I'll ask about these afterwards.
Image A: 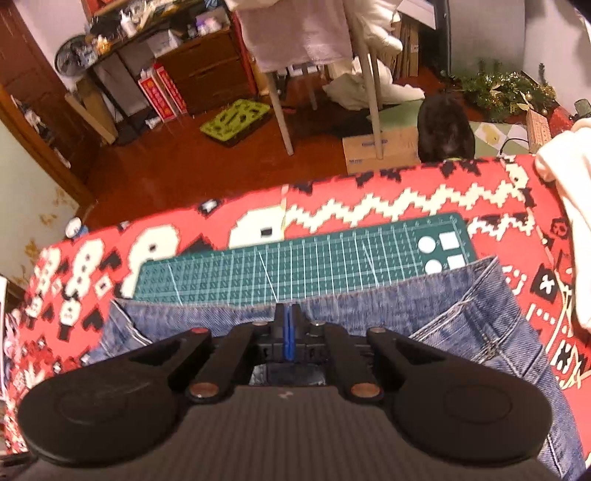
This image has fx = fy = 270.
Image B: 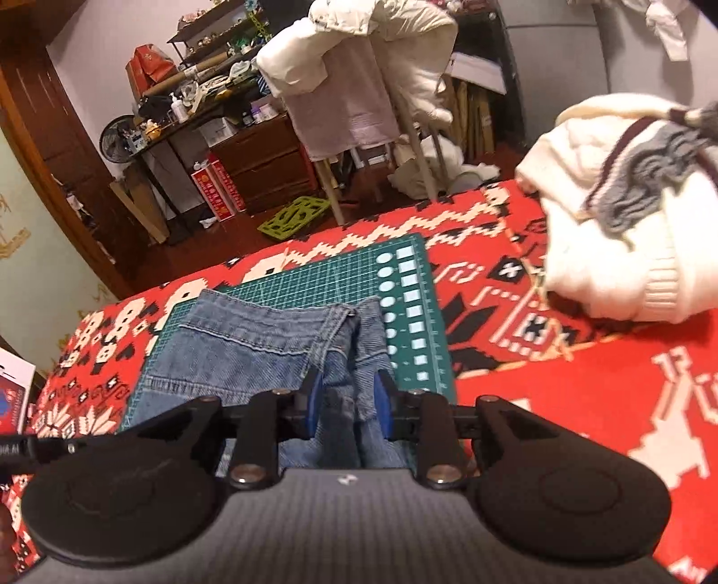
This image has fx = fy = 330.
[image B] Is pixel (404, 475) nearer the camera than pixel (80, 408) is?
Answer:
Yes
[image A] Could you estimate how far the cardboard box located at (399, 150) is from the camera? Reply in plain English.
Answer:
Roughly 887 millimeters from the viewpoint.
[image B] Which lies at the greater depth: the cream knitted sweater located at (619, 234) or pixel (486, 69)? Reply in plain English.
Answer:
Pixel (486, 69) sits farther back.
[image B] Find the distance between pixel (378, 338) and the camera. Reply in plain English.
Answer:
That's 210 millimeters.
